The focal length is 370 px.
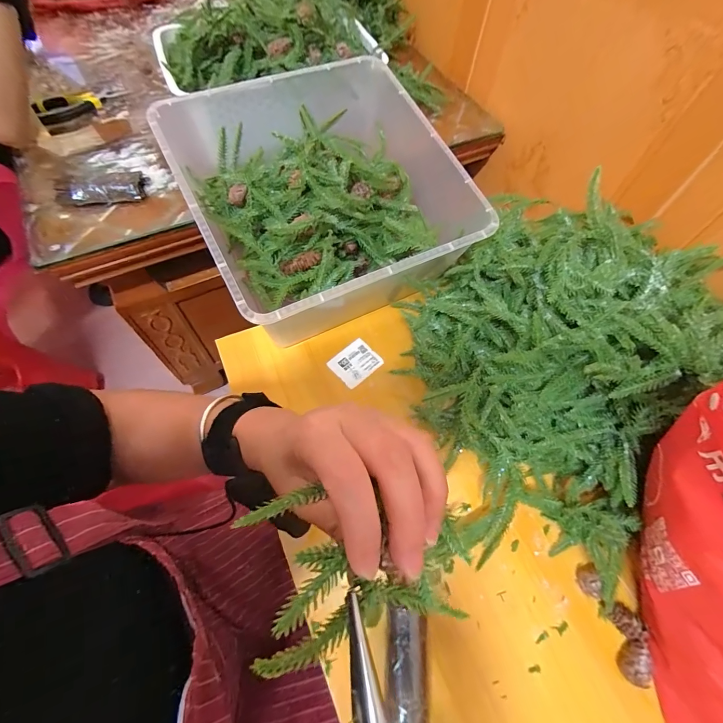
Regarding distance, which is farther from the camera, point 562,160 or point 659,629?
point 562,160

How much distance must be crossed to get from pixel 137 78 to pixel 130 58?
3.68 inches

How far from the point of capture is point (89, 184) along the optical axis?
1.747 feet

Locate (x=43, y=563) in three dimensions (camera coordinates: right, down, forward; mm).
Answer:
(-161, 102, 187)

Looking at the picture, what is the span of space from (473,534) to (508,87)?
744mm

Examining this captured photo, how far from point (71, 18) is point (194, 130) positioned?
2.166 ft

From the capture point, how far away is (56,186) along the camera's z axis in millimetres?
531

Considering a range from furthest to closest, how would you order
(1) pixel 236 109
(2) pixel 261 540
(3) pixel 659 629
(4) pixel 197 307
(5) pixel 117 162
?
(4) pixel 197 307 → (5) pixel 117 162 → (1) pixel 236 109 → (2) pixel 261 540 → (3) pixel 659 629

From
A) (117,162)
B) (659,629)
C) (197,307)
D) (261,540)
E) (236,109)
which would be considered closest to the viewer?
(659,629)

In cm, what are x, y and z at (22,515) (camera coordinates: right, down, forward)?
(-18.0, 8.2, 19.5)

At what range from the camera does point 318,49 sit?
0.51 metres

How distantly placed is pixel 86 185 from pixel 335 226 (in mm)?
379

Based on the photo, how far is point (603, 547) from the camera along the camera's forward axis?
13.92 inches

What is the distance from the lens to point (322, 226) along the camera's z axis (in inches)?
17.13

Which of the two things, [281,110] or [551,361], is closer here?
[551,361]

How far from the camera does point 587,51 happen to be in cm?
54.5

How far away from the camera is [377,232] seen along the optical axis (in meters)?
0.48

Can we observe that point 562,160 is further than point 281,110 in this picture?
Yes

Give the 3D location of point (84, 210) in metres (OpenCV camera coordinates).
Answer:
(-0.402, -0.220, 0.536)

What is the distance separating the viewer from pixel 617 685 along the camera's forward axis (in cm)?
33.1

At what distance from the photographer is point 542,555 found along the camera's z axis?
37.8 cm

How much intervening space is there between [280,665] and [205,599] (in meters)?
0.30

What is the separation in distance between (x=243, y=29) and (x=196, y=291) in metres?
0.39
